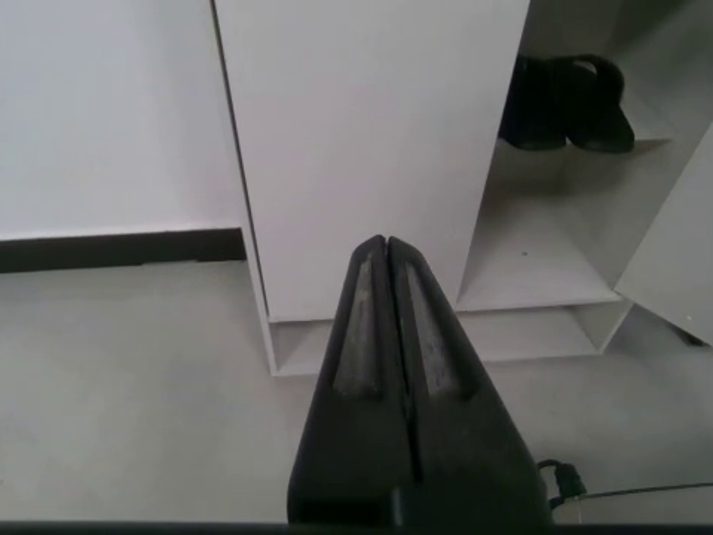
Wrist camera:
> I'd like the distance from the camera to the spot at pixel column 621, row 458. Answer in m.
0.642 metres
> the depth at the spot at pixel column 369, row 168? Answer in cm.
45.9 centimetres
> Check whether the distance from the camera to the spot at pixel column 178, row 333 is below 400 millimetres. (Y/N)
N
